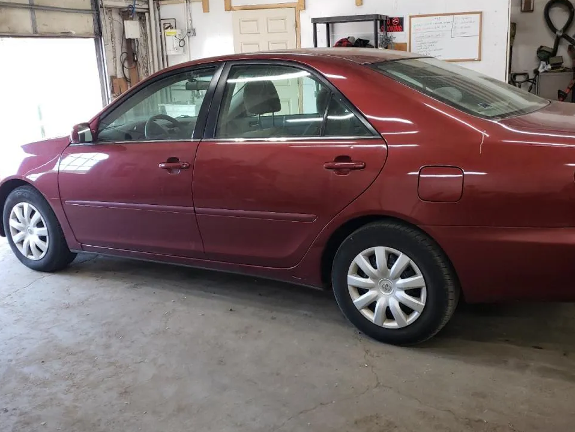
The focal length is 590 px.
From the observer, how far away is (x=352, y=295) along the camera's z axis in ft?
9.18

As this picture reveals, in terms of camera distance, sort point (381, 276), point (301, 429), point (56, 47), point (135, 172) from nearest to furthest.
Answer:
point (301, 429), point (381, 276), point (135, 172), point (56, 47)

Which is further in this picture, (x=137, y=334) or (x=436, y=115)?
(x=137, y=334)

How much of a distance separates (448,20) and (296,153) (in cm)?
547

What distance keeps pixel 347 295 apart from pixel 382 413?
0.66 m

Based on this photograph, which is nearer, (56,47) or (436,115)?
(436,115)

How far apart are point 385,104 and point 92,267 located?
2.55 m

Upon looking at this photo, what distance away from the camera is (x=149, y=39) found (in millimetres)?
9586

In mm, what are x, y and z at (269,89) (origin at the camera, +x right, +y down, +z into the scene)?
(-91, -657, 3077)

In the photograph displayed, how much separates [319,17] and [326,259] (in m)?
6.04

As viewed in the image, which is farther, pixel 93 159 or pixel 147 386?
pixel 93 159

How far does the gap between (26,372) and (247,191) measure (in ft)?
4.37

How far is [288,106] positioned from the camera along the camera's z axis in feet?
9.86

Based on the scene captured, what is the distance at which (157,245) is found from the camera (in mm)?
3427

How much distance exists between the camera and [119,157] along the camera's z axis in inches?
135

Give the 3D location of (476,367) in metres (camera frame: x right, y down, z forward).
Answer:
(0.83, 0.67, 2.56)

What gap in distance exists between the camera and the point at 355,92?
106 inches

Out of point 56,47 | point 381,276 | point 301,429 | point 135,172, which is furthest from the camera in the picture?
point 56,47

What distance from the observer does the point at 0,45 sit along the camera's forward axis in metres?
8.37

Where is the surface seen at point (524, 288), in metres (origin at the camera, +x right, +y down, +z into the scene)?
(1.00, 0.31, 2.42)

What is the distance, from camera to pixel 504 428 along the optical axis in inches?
84.0

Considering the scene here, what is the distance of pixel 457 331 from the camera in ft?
9.46

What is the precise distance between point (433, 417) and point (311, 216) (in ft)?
3.45
